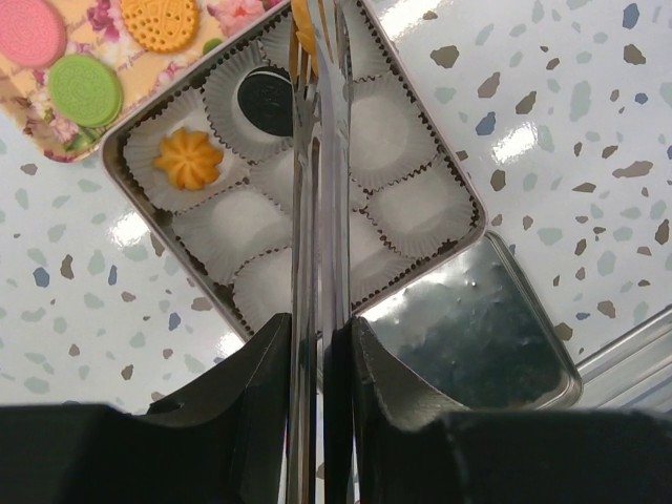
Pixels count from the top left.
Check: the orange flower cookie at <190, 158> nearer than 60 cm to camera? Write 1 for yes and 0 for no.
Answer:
1
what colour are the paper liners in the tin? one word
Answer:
white
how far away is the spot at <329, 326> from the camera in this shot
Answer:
That's 12.6 cm.
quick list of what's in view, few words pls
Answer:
cookies, tin with paper liners, metal lid, floral plate or tray, speckled surface, gripper
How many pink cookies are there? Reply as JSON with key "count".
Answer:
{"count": 1}
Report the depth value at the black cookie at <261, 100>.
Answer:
25.8 cm.
